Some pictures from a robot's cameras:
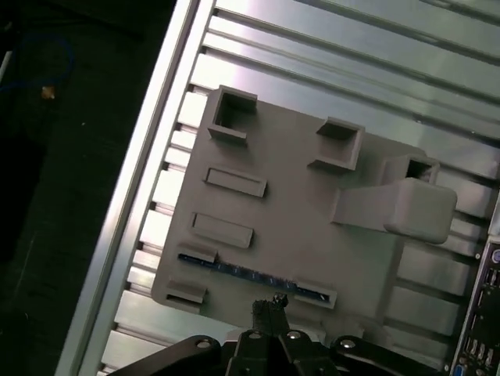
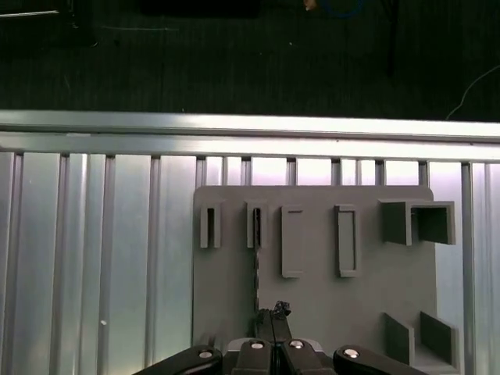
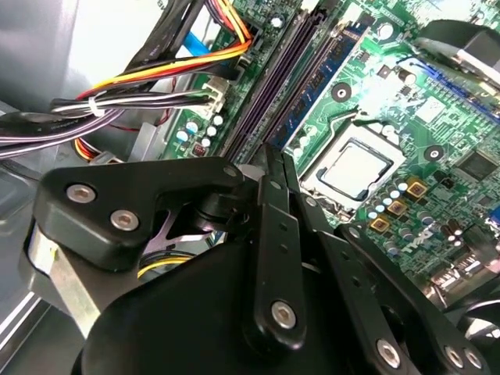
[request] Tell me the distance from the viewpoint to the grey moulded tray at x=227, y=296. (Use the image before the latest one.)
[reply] 260 millimeters
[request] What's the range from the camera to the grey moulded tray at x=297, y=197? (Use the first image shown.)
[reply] 291 millimeters
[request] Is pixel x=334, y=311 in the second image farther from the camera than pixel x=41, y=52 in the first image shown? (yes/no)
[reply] no
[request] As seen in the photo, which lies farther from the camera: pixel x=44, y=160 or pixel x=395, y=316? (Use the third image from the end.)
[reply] pixel x=44, y=160
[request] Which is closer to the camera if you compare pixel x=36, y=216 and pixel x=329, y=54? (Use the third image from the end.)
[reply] pixel x=329, y=54
